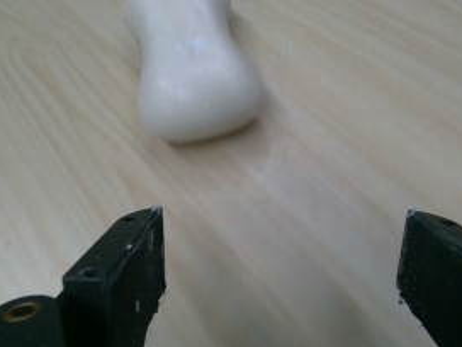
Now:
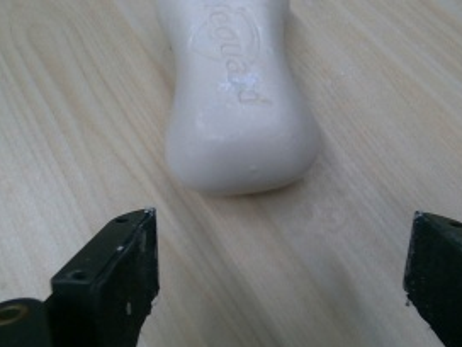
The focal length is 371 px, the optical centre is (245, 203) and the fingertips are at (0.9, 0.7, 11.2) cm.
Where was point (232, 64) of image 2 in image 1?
[183, 34]
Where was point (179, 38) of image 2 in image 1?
[141, 27]
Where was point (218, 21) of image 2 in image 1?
[171, 9]
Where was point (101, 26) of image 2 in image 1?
[82, 43]
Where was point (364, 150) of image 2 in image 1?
[309, 102]
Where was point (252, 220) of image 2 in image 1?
[218, 163]
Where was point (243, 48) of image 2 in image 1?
[192, 23]
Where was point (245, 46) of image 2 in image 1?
[193, 22]
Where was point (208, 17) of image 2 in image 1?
[162, 8]
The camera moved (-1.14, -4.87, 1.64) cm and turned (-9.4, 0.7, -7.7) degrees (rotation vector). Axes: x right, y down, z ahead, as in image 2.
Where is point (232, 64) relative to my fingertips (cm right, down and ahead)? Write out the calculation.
In image 1: (183, 34)
Lens distortion: small
Corrected for the turn = (183, 34) rotated by (9.4, -0.7, 7.7) degrees = (202, -55)
Parallax in y = -55 − 64 = -119 px
Pixels from centre = -55 − 203 = -258 px
Depth = (focal length × move down − pixels from centre × move ahead) ÷ parallax = (371 × (-4.87) − (-258) × 1.64) ÷ (-119) = (-1806.77 − (-423.12)) ÷ (-119) = -1383.65 ÷ (-119) = 11.6 cm
Right of the camera = (x − centre x) × depth ÷ focal length = (232 − 245) × 11.6 ÷ 371 = -0.4 cm
Down from the camera = (y − centre y) × depth ÷ focal length = (64 − 203) × 11.6 ÷ 371 = -4.3 cm
Offset = (right, down, depth) − fingertips = (-0.4, -4.3, 11.6) − (0.9, 0.7, 11.2) = (-1.3, -5.0, 0.4) cm
Is that point where the fingertips would close? no
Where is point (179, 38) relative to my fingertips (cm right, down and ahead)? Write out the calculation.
In image 1: (141, 27)
Lens distortion: small
Corrected for the turn = (141, 27) rotated by (9.4, -0.7, 7.7) degrees = (157, -70)
Parallax in y = -70 − 38 = -108 px
Pixels from centre = -70 − 203 = -273 px
Depth = (focal length × move down − pixels from centre × move ahead) ÷ parallax = (371 × (-4.87) − (-273) × 1.64) ÷ (-108) = (-1806.77 − (-447.72)) ÷ (-108) = -1359.05 ÷ (-108) = 12.6 cm
Right of the camera = (x − centre x) × depth ÷ focal length = (179 − 245) × 12.6 ÷ 371 = -2.2 cm
Down from the camera = (y − centre y) × depth ÷ focal length = (38 − 203) × 12.6 ÷ 371 = -5.6 cm
Offset = (right, down, depth) − fingertips = (-2.2, -5.6, 12.6) − (0.9, 0.7, 11.2) = (-3.1, -6.3, 1.4) cm
Is that point where the fingertips would close? no
